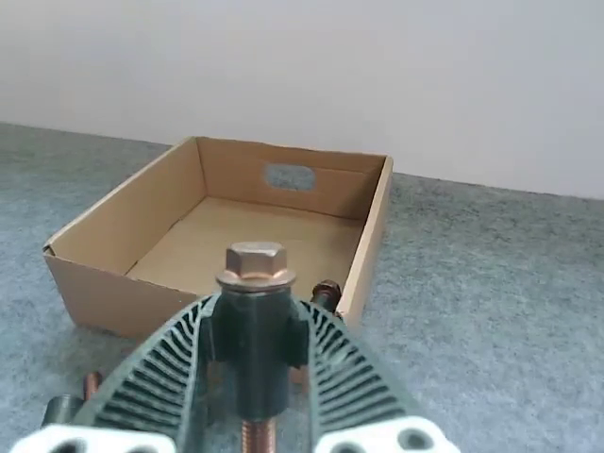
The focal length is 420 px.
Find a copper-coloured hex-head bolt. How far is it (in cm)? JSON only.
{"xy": [257, 264], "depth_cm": 10.9}
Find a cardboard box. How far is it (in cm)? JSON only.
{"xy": [143, 252], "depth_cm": 35.7}
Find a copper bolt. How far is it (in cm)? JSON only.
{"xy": [257, 433], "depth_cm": 12.3}
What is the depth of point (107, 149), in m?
0.579
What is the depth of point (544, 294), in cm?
31.0
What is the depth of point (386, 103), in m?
0.457
